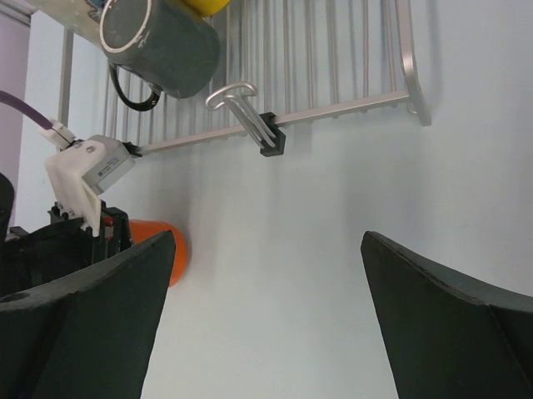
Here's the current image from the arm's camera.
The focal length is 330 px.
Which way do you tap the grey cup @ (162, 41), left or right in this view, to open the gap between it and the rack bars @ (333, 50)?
Left
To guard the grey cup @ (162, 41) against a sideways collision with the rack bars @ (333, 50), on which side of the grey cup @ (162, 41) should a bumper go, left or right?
Right
